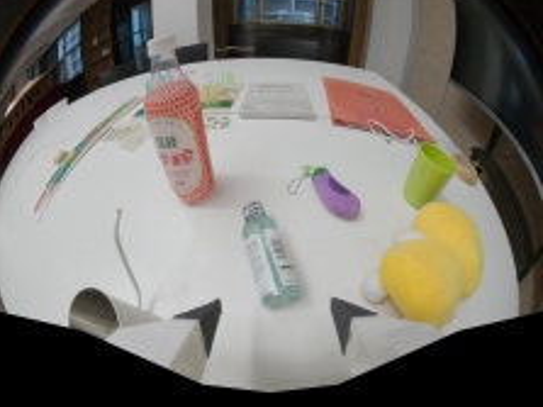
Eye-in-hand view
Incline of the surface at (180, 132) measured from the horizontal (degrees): 90
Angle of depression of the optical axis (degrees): 50
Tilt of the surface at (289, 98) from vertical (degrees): 90
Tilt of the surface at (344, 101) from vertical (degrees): 90
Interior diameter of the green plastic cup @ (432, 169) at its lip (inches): 2.6
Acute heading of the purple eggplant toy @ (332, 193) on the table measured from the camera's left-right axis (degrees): 63
